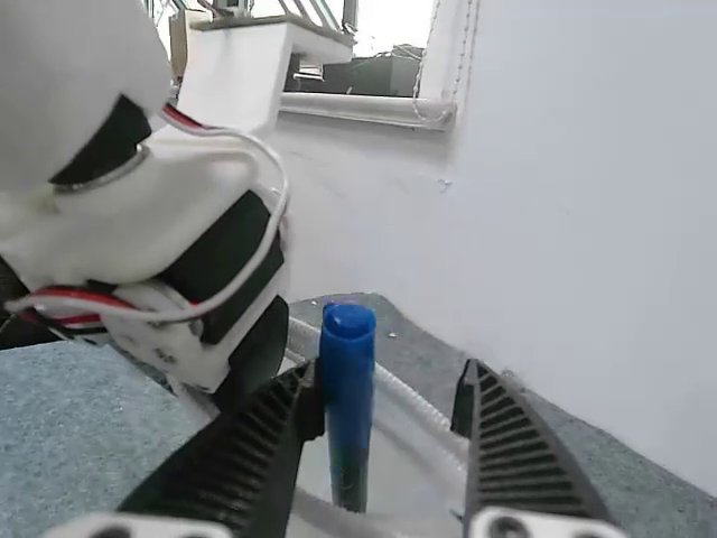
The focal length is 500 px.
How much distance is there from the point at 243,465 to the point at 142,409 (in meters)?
0.403

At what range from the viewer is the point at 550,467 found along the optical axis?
3.44 inches

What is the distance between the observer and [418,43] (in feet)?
2.340

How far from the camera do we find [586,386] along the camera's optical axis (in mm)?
479

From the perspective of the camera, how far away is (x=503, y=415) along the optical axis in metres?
0.101

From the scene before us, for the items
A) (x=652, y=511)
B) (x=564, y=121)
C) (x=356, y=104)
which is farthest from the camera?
(x=356, y=104)

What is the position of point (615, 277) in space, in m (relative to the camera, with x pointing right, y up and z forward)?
(0.217, -0.007, 0.448)

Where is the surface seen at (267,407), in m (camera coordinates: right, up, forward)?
(-0.021, -0.028, 0.103)

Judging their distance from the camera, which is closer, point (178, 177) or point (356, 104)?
point (178, 177)

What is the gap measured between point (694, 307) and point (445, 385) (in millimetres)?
237

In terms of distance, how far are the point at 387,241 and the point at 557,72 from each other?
11.98 inches

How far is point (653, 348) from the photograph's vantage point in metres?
0.427

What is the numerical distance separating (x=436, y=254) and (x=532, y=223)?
14.2 centimetres

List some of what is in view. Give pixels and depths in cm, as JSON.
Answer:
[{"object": "blue pen", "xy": [348, 416], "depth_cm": 12.8}, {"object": "white wall", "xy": [583, 202], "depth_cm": 46.6}]

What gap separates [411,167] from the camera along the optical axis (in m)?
0.646

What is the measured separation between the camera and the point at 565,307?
1.607 feet

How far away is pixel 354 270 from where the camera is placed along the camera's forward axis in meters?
0.764

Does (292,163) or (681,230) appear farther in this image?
(292,163)
